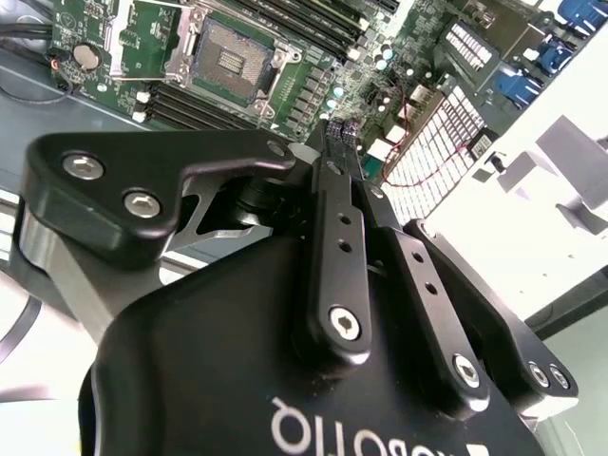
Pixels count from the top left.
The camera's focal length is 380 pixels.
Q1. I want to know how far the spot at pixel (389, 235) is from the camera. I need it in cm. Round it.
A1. The depth is 11 cm.

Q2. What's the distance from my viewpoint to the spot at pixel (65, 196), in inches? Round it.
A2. Its depth is about 3 in.

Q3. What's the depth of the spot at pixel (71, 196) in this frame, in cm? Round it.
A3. Its depth is about 7 cm.

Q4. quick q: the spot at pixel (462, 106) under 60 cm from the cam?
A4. Yep

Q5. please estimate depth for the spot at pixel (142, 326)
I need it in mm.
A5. Its depth is about 60 mm.

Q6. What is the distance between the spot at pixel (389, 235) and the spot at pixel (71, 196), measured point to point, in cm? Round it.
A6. Close to 8 cm.

